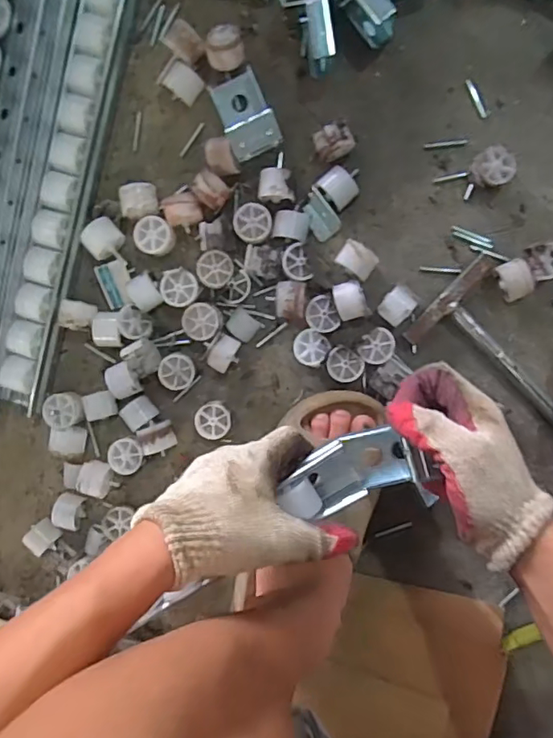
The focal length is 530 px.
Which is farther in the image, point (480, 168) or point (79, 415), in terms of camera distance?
point (79, 415)

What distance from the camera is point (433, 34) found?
0.496m

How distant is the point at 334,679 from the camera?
53.8 cm

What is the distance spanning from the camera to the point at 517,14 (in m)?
0.483

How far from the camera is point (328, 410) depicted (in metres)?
0.501

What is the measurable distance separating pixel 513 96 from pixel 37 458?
58.8 cm

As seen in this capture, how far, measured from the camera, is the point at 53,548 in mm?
554

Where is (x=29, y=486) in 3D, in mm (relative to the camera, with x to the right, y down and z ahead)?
(-262, 125, 566)

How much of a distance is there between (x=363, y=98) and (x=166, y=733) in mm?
512

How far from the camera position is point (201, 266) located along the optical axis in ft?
1.658

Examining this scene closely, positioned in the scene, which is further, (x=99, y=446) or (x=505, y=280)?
(x=99, y=446)

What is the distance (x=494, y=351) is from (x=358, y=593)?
10.86 inches

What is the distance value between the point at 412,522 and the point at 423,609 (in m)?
0.089

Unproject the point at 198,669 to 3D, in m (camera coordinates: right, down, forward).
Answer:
(-0.037, 0.141, 0.251)

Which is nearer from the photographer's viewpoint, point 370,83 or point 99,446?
point 370,83

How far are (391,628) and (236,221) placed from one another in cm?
42.5

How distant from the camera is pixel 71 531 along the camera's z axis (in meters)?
0.553

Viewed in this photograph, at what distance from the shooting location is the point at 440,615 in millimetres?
526

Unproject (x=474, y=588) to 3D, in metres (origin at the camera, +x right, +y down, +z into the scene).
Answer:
(0.196, 0.217, 0.529)

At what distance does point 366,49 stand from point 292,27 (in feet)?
0.235

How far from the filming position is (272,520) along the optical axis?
1.151ft
